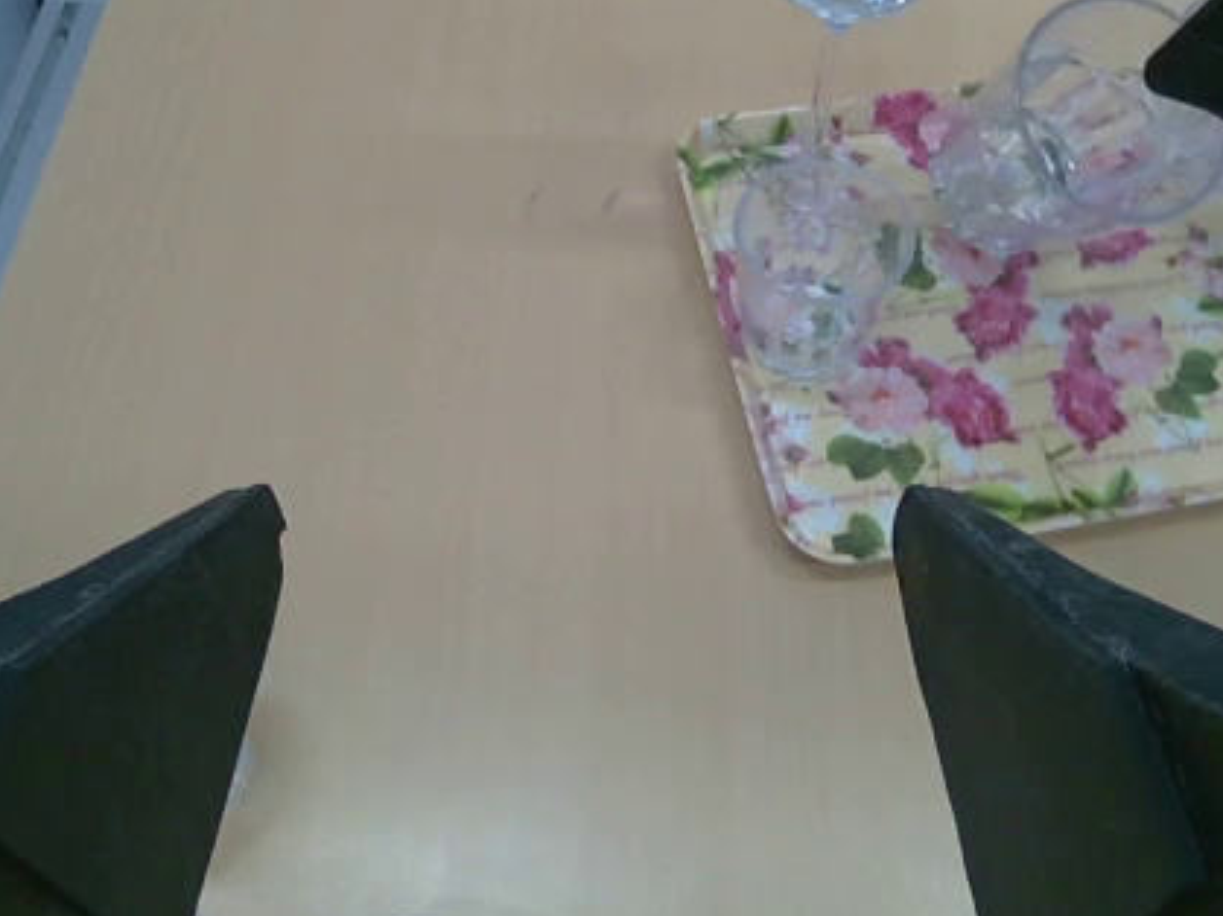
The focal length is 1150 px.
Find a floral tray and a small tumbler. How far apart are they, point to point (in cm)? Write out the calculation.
Floral tray: at (1122, 374), depth ≈ 45.7 cm
Small tumbler: at (821, 229), depth ≈ 47.5 cm
Gap across the image ≈ 13.3 cm
Depth gap = 47.5 - 45.7 = 1.8 cm
Total distance = √(gap across the image² + depth gap²) = √(13.3² + 1.8²) = 13.4 cm
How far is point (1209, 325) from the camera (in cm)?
47.0
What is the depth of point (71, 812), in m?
0.095
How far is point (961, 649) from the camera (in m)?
0.124
